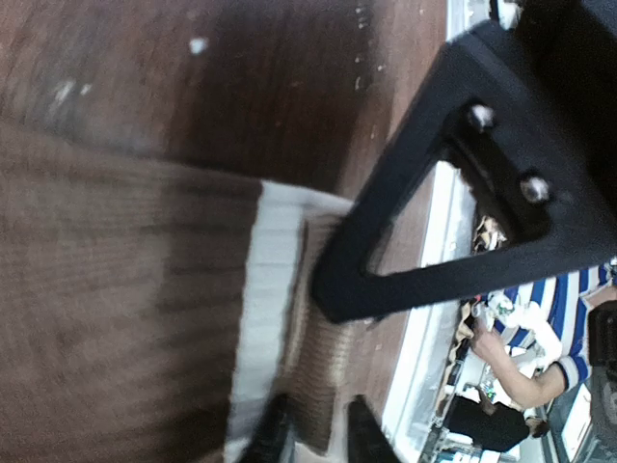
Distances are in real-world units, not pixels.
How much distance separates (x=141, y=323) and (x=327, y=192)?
68mm

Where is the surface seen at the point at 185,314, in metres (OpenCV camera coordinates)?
(-0.027, 0.015, 0.062)

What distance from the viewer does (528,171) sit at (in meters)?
0.07

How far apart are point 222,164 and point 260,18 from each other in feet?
0.12

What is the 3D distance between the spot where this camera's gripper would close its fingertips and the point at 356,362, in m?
0.06

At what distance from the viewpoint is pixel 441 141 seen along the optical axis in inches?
3.10

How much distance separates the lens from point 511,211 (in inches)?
3.30

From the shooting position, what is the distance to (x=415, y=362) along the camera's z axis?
11.01 inches

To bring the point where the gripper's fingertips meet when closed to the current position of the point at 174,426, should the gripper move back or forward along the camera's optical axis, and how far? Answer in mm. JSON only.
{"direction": "back", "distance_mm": 32}

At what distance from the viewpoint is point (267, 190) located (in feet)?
0.25

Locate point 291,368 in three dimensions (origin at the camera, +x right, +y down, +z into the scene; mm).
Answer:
(-8, 41, 99)

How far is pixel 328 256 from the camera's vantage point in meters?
0.09

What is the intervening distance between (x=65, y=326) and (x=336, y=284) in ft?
0.22

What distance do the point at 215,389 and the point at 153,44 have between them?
2.97 inches

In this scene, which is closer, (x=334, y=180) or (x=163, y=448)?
(x=163, y=448)

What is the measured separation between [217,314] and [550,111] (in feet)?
0.30

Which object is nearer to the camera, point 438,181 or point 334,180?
point 334,180

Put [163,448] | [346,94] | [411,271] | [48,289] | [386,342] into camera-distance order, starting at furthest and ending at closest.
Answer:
[386,342], [346,94], [411,271], [163,448], [48,289]

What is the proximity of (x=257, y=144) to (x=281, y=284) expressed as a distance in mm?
38

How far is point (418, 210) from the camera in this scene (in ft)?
0.65

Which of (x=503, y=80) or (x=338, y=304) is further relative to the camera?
(x=338, y=304)

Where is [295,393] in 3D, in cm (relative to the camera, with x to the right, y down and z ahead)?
(-0.7, 4.8, 9.6)

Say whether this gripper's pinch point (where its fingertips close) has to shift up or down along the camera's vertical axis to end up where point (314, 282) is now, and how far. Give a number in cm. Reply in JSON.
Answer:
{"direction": "up", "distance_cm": 4.1}

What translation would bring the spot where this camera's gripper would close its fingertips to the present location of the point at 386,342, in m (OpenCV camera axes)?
(0.041, 0.008, 0.094)

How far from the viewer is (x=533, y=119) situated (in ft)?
0.20

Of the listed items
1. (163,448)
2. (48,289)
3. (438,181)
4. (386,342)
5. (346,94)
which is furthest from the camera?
(438,181)

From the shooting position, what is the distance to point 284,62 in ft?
0.24
